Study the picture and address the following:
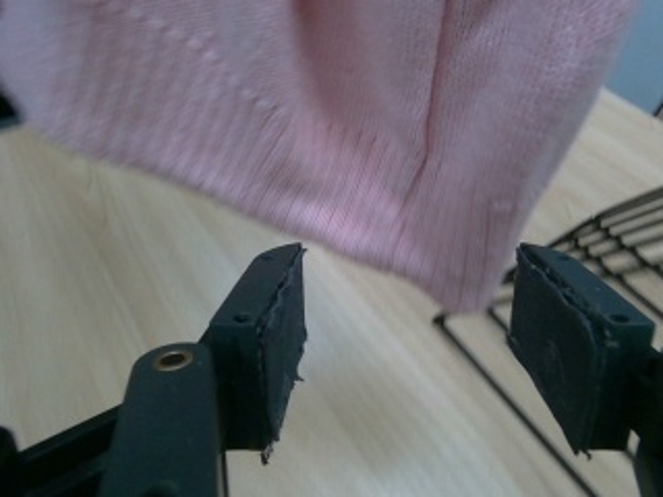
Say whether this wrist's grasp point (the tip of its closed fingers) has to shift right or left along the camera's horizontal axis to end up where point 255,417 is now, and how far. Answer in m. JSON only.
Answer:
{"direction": "left", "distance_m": 0.031}

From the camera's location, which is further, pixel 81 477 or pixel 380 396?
pixel 380 396

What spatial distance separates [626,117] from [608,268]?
0.670 feet

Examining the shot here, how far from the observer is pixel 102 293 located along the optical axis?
28.6 cm

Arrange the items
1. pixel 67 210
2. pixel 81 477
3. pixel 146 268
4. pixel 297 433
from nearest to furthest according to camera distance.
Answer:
pixel 81 477, pixel 297 433, pixel 146 268, pixel 67 210

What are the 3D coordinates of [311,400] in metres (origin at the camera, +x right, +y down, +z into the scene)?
(-0.010, 0.081, 0.242)

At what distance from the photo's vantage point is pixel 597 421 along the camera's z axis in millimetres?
70

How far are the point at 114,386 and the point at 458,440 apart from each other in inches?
7.19

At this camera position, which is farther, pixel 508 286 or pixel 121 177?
pixel 121 177

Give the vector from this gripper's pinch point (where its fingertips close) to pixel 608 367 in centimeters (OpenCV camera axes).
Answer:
(2.5, 1.2, -4.4)

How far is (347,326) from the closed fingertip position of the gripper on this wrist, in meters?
0.164

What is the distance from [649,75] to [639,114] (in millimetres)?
1040

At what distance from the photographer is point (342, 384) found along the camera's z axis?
0.247 m

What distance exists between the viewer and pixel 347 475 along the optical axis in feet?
0.717

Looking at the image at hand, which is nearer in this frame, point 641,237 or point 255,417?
point 255,417

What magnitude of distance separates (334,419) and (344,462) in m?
0.022

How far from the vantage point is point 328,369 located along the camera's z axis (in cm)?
25.3

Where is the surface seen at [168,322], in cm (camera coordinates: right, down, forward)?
(-9.4, 4.3, 27.2)

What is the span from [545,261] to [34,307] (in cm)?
29.0

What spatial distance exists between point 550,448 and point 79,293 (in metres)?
0.282

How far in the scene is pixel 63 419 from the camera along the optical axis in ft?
0.779

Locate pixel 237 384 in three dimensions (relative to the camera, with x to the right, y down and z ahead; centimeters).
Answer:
(-1.5, 2.2, 7.5)

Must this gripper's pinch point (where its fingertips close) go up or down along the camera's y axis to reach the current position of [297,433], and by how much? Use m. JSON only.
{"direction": "down", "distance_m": 0.088}

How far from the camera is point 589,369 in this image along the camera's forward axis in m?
0.070

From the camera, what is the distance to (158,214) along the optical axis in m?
0.327

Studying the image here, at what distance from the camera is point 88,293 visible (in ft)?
0.937

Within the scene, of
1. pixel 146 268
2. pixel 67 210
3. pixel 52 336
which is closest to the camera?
pixel 52 336
